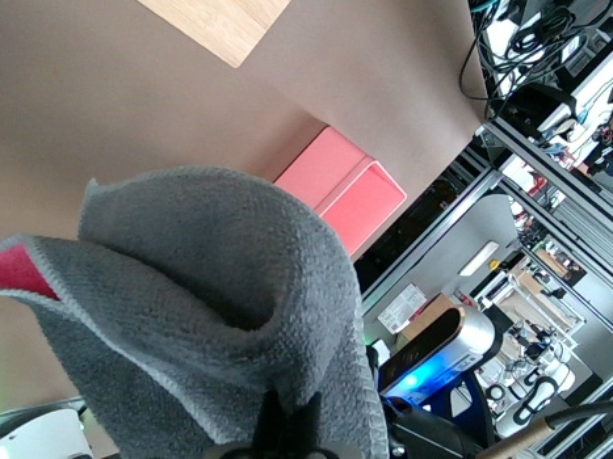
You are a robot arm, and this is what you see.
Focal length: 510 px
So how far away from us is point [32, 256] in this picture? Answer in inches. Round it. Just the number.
7
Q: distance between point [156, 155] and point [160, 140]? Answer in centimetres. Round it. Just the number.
2
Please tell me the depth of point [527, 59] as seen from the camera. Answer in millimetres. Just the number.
1204
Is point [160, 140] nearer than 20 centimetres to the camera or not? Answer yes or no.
no
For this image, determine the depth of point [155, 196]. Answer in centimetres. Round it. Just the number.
18
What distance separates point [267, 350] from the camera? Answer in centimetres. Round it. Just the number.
14
